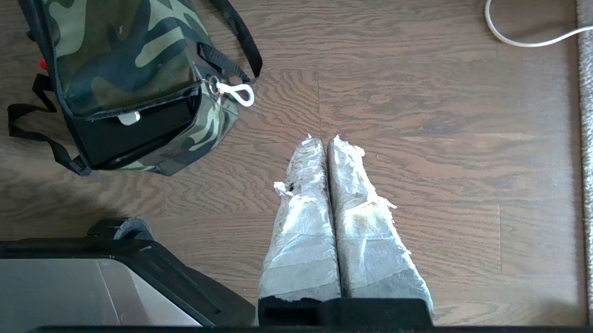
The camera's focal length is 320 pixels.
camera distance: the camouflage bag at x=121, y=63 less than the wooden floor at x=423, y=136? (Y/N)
Y.
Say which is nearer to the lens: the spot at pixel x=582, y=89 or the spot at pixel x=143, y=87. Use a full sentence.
Between the spot at pixel x=582, y=89 and the spot at pixel x=143, y=87, the lens is nearest to the spot at pixel x=143, y=87.
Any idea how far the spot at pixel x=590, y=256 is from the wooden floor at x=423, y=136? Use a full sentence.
The distance of the spot at pixel x=590, y=256 from the wooden floor at x=423, y=136 is about 36.6 centimeters.
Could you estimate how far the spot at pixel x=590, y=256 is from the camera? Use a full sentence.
In this image, the depth of the spot at pixel x=590, y=256 is roughly 55.5 centimeters.
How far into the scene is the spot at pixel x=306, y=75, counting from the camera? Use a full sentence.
Relative to the camera, the spot at pixel x=306, y=75 sits at a depth of 57.4 centimeters.
